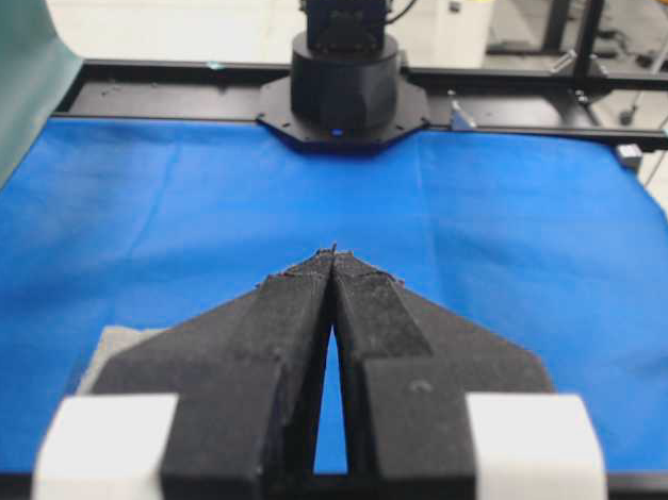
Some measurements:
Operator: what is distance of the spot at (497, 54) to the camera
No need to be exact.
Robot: Around 295 cm
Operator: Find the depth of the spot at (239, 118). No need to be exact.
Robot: Around 78 cm
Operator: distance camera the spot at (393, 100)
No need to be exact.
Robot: Around 76 cm
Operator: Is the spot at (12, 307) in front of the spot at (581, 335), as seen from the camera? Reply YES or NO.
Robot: NO
